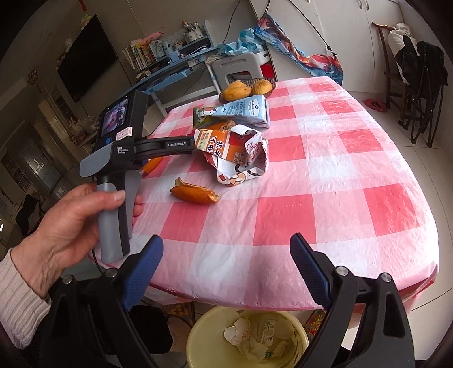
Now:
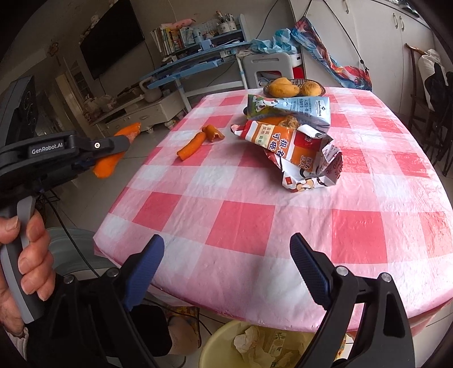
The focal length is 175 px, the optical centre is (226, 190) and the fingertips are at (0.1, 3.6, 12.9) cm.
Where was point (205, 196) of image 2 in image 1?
[161, 201]
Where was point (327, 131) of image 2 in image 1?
[267, 125]
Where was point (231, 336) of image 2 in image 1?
[220, 329]
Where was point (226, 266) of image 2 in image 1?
[171, 253]
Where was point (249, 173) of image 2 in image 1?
[195, 176]
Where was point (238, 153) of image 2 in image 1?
[189, 160]
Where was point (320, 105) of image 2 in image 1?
[254, 104]
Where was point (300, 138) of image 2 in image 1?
[234, 137]
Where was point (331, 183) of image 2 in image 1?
[263, 173]
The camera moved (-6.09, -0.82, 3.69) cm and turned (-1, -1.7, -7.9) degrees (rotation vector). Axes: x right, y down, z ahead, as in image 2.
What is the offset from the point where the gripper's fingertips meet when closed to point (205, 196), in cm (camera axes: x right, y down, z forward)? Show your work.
Same point in image 1: (161, 201)
Lens distortion: too large to triangulate
Estimated depth ≈ 19.8 cm
Right of the camera = (x - centre x) × depth / focal length = (205 - 226) × 19.8 / 175 = -2.4 cm
Down from the camera = (y - centre y) × depth / focal length = (196 - 190) × 19.8 / 175 = 0.7 cm
From the fingertips = (right, down, depth) - fingertips = (-2.4, 0.7, 19.8) - (0.1, 3.6, 12.9) = (-2.5, -2.9, 6.9) cm
Between the fingers? no
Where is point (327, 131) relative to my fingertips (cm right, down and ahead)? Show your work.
Same point in image 1: (267, 125)
Lens distortion: too large to triangulate
Estimated depth ≈ 21.1 cm
Right of the camera ≈ 14.6 cm
Down from the camera ≈ -8.5 cm
From the fingertips = (right, down, depth) - fingertips = (14.6, -8.5, 21.1) - (0.1, 3.6, 12.9) = (14.5, -12.1, 8.2) cm
Between the fingers? no
